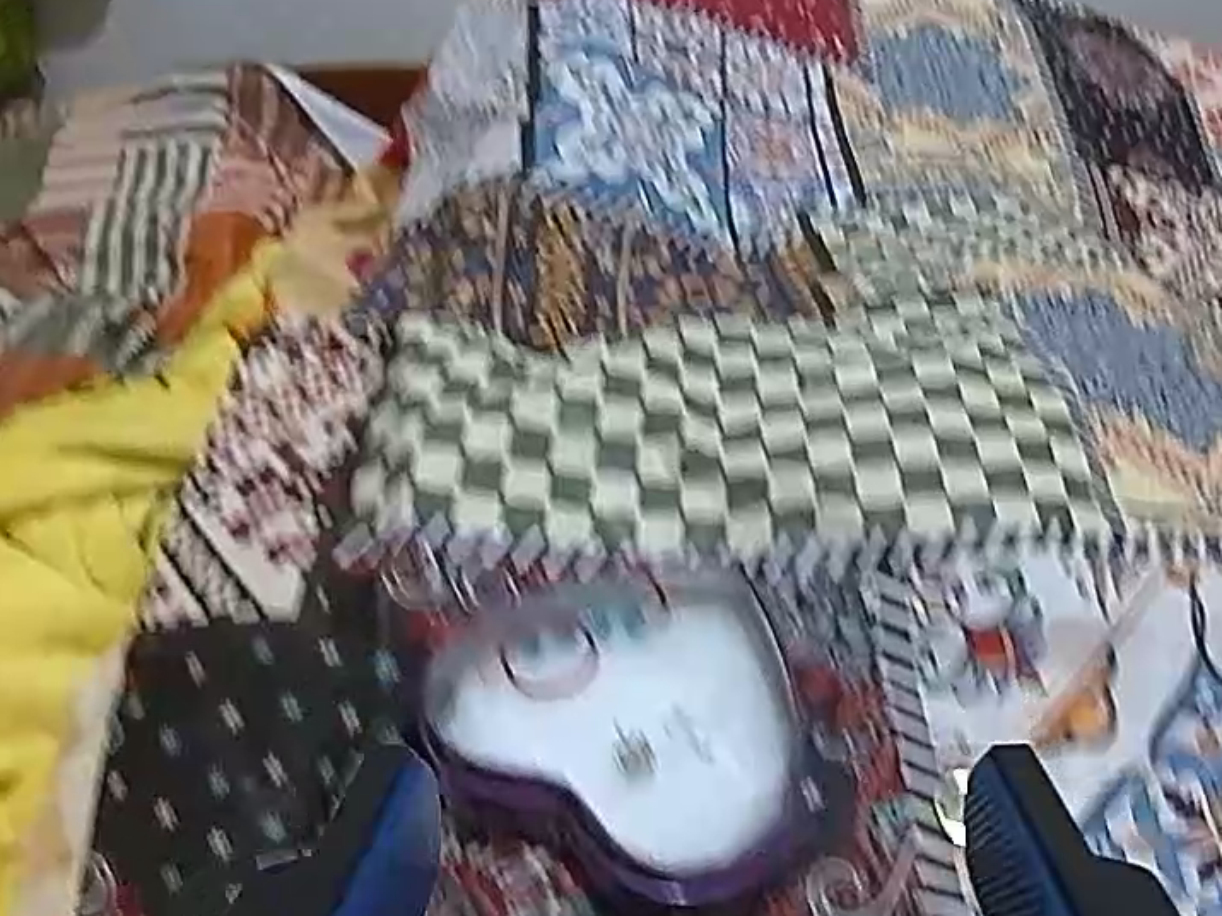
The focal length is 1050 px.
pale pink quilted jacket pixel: not in the image
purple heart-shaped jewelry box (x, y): column 631, row 749
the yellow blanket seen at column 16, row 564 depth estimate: 0.35 meters
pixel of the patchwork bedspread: column 1043, row 356
